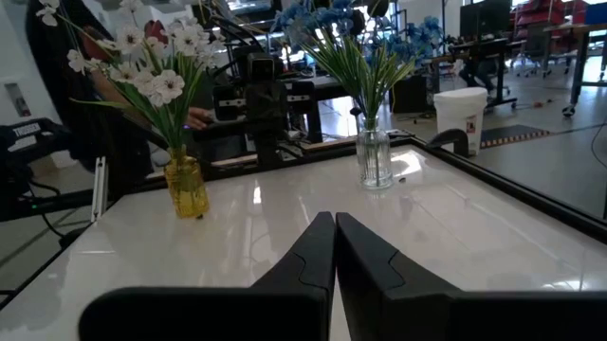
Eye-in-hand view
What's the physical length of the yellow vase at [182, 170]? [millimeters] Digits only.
126
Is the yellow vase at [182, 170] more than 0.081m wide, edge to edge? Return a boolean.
False
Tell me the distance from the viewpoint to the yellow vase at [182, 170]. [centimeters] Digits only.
54.6
